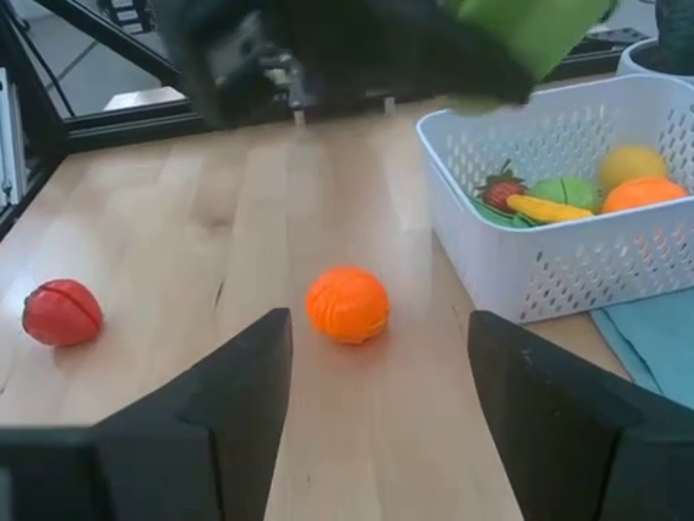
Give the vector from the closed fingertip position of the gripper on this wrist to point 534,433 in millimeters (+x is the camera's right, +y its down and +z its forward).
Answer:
(22, 12, -30)

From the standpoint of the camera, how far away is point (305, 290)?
346 mm

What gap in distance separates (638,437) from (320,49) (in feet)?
0.48

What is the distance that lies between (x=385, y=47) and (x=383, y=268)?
211 millimetres

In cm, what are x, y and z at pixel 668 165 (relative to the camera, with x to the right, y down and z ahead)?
(24.0, -7.1, 35.0)

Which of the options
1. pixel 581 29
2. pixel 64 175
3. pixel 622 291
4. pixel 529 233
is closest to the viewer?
pixel 581 29

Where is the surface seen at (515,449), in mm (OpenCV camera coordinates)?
(31, 34, 86)

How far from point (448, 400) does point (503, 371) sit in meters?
0.19

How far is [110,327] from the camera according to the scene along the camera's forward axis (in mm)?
338

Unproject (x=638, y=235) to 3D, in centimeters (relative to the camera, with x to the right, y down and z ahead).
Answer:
(15.5, -1.4, 25.1)

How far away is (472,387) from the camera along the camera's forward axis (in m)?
0.27

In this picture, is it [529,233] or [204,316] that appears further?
[204,316]

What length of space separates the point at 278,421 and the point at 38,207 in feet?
1.68

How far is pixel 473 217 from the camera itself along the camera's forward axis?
25.5 cm

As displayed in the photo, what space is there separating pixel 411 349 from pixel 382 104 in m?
0.36

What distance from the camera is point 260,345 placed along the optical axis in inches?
3.28

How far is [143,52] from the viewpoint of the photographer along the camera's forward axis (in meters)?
0.51

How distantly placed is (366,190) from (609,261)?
0.740ft

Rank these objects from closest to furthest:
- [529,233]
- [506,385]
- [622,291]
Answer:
[506,385], [529,233], [622,291]

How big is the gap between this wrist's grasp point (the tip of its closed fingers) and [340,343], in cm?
19.9

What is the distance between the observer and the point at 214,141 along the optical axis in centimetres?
55.6

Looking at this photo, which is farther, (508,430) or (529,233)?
(529,233)

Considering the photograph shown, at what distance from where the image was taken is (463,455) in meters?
0.24

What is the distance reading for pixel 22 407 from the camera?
293 millimetres

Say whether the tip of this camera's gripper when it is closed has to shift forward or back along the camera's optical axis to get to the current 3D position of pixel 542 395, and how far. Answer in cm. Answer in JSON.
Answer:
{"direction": "back", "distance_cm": 3.3}

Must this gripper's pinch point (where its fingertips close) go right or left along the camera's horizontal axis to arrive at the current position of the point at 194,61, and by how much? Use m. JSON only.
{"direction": "left", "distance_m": 0.056}

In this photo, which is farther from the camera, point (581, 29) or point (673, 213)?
point (673, 213)
